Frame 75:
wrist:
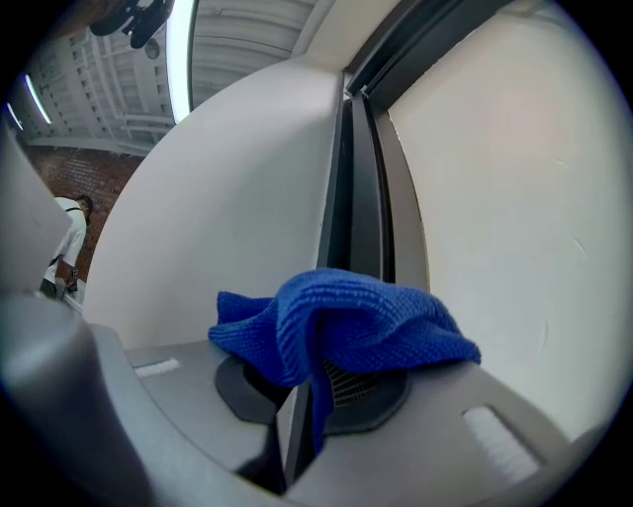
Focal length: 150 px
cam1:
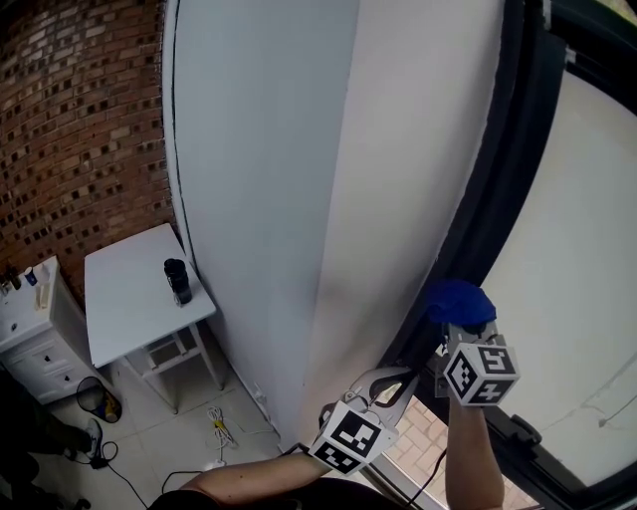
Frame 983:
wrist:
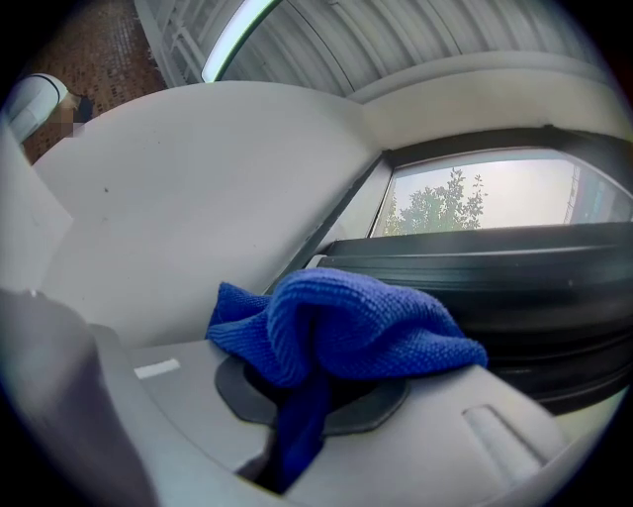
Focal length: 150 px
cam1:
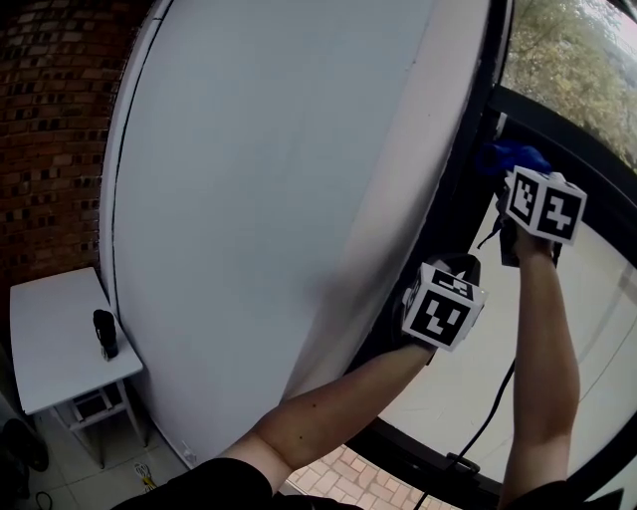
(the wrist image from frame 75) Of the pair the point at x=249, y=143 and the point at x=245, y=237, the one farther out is the point at x=249, y=143.
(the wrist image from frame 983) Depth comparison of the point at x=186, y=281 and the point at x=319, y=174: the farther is the point at x=319, y=174.
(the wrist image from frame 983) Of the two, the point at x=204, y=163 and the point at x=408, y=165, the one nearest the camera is the point at x=204, y=163.
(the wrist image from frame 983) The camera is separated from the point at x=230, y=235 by 148 millimetres.
